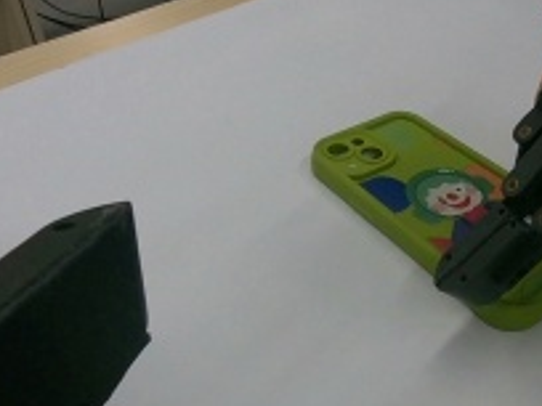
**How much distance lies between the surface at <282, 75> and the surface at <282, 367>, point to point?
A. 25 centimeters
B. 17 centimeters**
A

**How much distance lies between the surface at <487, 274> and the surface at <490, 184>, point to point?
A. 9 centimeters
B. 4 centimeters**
A

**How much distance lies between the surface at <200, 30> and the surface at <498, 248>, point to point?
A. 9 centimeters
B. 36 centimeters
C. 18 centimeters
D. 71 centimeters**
B

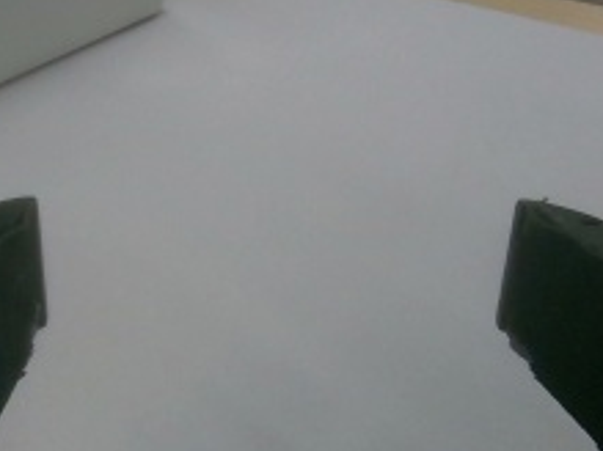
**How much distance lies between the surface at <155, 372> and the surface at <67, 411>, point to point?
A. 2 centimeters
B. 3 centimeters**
B

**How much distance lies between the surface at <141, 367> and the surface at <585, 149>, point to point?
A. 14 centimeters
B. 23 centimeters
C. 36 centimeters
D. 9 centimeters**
B

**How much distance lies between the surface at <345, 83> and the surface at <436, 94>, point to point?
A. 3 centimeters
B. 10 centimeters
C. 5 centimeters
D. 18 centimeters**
C

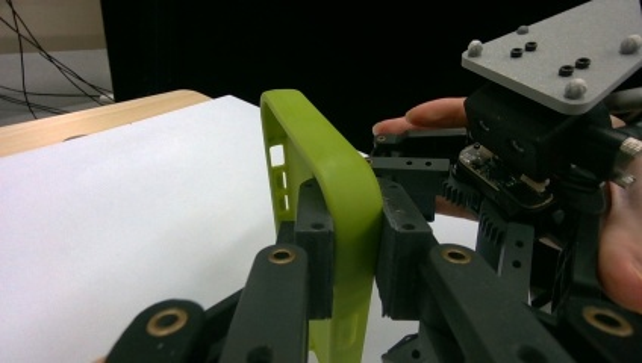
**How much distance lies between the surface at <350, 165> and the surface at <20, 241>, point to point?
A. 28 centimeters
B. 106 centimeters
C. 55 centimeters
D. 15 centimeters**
A

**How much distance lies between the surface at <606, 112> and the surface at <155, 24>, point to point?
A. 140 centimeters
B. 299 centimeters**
A

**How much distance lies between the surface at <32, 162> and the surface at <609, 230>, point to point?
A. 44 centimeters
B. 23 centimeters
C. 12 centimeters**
A

